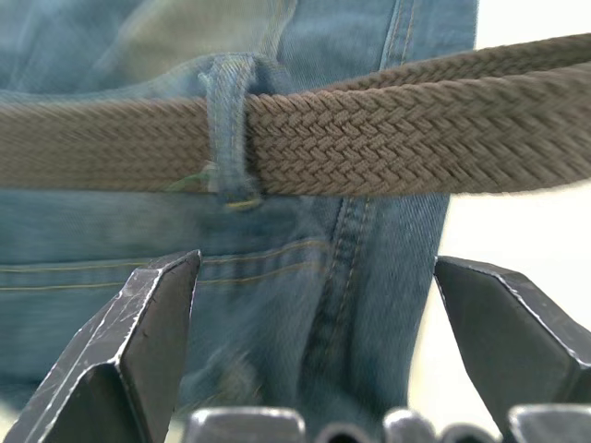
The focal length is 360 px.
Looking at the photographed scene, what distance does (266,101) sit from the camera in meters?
0.10

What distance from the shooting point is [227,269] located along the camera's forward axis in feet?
0.35

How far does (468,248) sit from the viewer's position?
0.12m

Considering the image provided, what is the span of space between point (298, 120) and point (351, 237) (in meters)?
0.04

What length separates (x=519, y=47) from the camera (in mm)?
105

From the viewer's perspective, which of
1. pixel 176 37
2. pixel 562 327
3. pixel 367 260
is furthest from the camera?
pixel 176 37

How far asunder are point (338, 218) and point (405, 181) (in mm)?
34

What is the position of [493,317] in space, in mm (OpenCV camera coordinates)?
(39, 19, 73)

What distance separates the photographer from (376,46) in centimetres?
15.7

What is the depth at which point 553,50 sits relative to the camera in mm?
97

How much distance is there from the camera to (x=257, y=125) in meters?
0.10

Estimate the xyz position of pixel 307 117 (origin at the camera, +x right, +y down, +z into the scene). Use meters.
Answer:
(0.002, -0.026, 0.090)

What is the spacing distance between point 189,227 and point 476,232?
97 mm

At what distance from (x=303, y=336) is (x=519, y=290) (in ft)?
0.17

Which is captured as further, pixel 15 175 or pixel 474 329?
pixel 15 175

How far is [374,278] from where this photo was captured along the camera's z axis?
0.378 feet

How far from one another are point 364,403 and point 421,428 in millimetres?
42

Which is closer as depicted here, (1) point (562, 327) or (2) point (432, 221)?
(1) point (562, 327)

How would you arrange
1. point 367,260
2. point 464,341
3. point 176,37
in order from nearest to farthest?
point 464,341 → point 367,260 → point 176,37

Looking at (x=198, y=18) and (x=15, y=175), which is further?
(x=198, y=18)

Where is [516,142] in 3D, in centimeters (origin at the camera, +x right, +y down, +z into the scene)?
(4.6, -1.7, 7.5)

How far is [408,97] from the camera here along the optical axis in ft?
0.26

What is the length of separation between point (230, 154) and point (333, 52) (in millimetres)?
81
